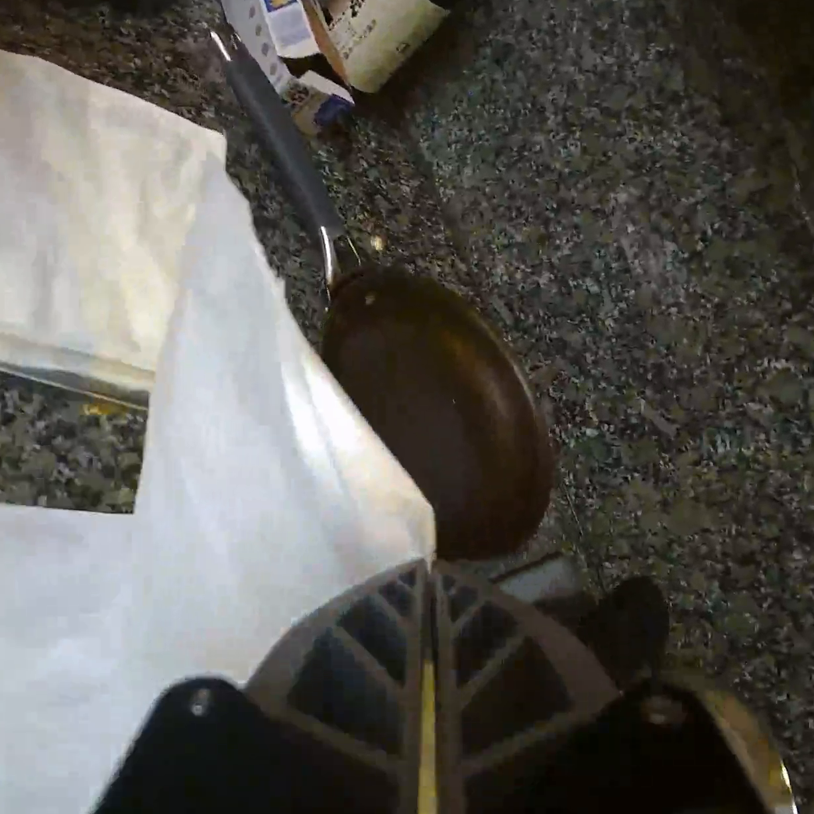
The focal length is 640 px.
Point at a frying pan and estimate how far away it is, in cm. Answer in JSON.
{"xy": [418, 360], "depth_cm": 47.3}
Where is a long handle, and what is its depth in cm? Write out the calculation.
Location: (283, 141)
Edge pixels: (227, 33), (335, 250)
Size in the image = √((335 - 227)² + (250 - 33)²) = 242 px
Actual size ≈ 15.5 cm
Distance = focal length · actual size / size in the image = 640 · 15.5 / 242 = 41.0 cm
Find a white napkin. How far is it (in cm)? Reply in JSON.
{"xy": [30, 196], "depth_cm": 28.4}
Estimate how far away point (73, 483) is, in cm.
29.0
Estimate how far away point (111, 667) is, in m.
0.266
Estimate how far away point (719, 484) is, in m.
0.467
